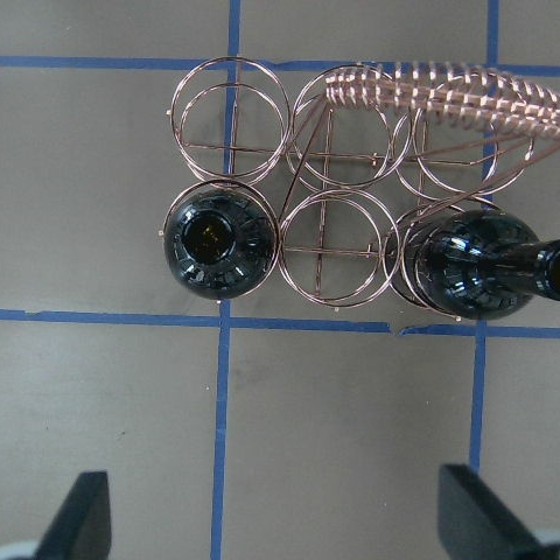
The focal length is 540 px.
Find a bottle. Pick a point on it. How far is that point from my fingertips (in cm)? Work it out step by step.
Where the fingertips would meet: at (271, 478), depth ≈ 16.0 cm
Bottle: at (475, 263), depth ≈ 32.1 cm
Ahead = object depth - fingertip depth = 32.1 - 16.0 = 16.1 cm
Right of the fingertips ≈ 13.3 cm
Down from the fingertips ≈ -6.8 cm
Distance = sqrt(ahead^2 + right^2 + down^2) = sqrt(16.1^2 + 13.3^2 + (-6.8)^2) = 22.0 cm
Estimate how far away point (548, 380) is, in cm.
49.8
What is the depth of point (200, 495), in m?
0.514
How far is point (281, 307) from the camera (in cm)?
50.5
